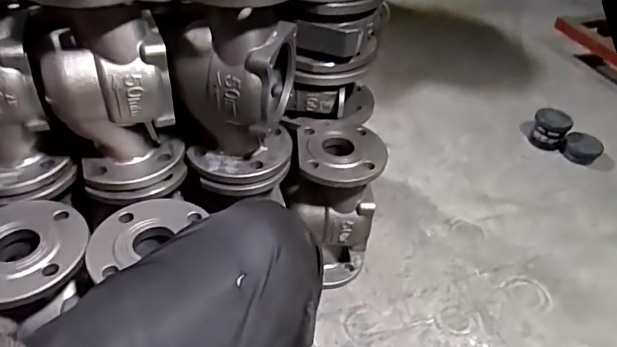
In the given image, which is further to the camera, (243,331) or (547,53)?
(547,53)

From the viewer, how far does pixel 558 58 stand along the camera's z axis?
1680mm

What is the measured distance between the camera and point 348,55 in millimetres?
755

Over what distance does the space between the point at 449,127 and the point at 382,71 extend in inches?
12.28

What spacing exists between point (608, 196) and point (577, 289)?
34.9 centimetres

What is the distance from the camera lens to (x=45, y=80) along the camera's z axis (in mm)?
550

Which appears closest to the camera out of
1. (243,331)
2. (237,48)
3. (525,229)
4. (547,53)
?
(243,331)

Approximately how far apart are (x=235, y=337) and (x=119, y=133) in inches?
15.84

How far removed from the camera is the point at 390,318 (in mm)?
859

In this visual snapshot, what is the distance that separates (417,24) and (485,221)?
2.739ft

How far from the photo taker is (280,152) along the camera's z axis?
70.4 centimetres

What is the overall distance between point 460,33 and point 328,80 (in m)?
1.07

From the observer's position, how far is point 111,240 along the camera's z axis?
23.46 inches

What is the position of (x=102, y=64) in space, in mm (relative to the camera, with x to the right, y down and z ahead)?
(-238, -126, 547)

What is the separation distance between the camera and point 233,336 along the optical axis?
13.05 inches

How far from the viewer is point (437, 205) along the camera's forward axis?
1.08 metres

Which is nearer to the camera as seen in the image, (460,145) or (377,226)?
(377,226)

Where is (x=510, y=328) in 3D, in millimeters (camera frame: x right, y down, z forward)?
(365, 279, 860)

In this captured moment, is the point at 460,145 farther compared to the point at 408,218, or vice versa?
the point at 460,145

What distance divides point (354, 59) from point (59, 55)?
17.14 inches

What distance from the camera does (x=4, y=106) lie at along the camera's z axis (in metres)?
0.56

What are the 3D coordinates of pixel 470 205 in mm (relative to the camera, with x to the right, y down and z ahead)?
(372, 74, 1095)

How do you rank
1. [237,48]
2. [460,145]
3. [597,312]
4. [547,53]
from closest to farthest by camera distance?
[237,48]
[597,312]
[460,145]
[547,53]
